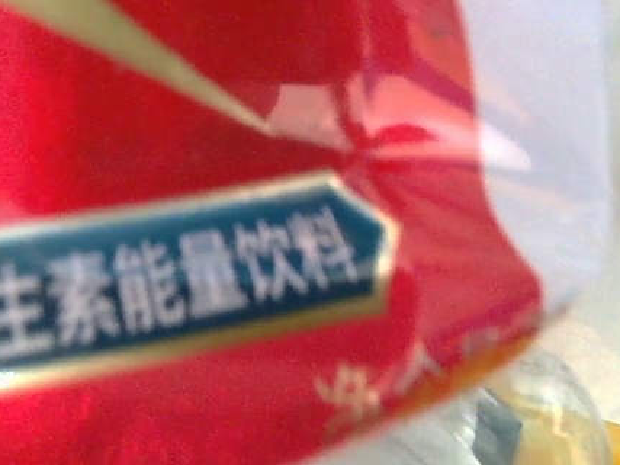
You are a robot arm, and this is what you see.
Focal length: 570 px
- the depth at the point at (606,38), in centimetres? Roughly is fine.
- Approximately 8 cm.
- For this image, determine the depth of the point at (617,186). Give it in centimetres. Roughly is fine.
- Around 9 cm.
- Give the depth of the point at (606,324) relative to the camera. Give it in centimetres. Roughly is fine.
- Roughly 10 cm.
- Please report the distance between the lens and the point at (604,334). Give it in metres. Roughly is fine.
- Maybe 0.10 m.
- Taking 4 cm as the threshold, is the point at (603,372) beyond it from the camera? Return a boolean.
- True
